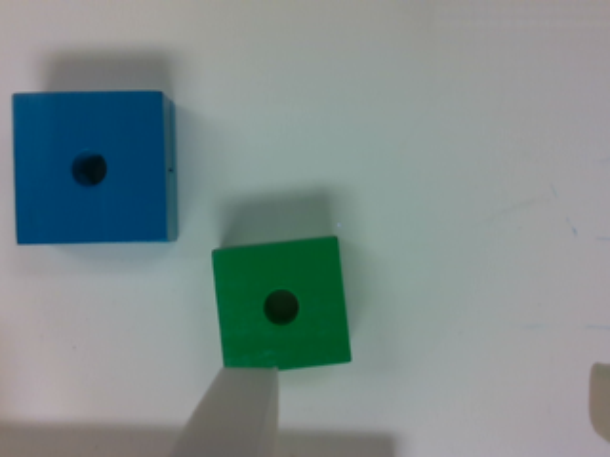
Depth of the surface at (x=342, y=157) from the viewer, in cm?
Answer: The camera is 29.8 cm from the surface at (x=342, y=157).
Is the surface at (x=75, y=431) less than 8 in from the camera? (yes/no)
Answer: No.
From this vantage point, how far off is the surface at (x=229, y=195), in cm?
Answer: 29.8 cm.
